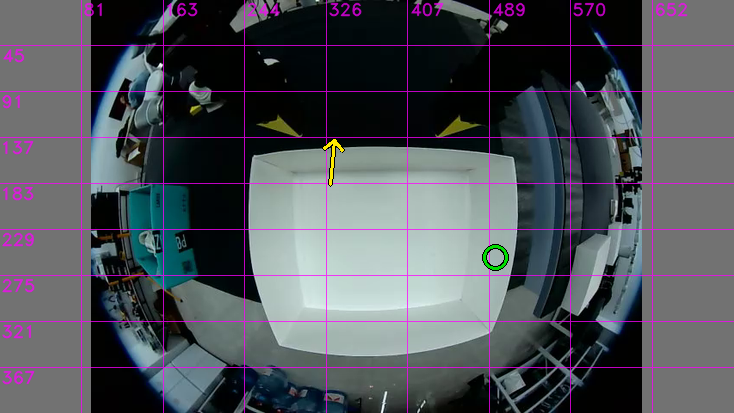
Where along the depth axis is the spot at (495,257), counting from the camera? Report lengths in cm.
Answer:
About 24.8 cm from the camera.
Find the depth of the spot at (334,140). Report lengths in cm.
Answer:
The camera is 34.8 cm from the spot at (334,140).
